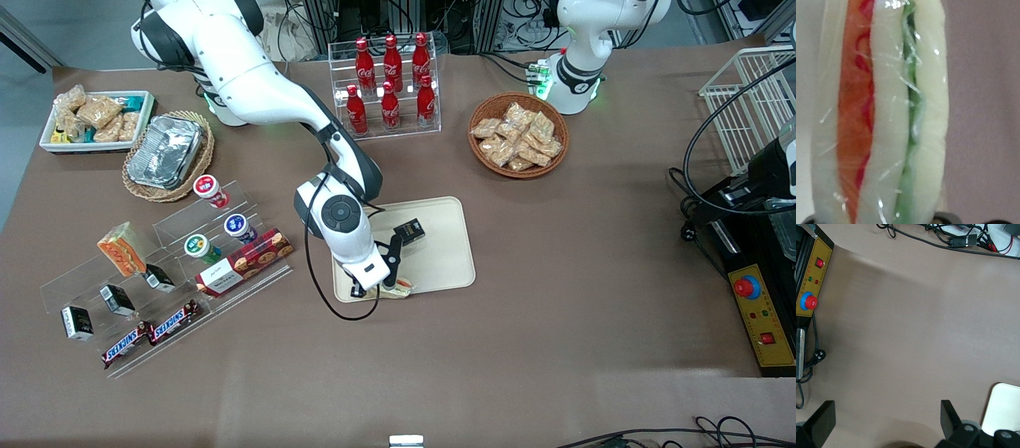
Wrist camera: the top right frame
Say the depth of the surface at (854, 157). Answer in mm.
Close to 123 millimeters.
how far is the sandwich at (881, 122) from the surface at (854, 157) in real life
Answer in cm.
About 1.5 centimeters apart.
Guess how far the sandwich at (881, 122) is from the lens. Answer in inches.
Roughly 4.9 inches from the viewpoint.
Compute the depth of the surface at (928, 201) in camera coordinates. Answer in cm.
Around 11.9 centimeters.
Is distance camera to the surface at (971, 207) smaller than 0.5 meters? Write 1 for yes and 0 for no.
1
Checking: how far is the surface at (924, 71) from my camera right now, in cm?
It's about 13.1 centimeters away.
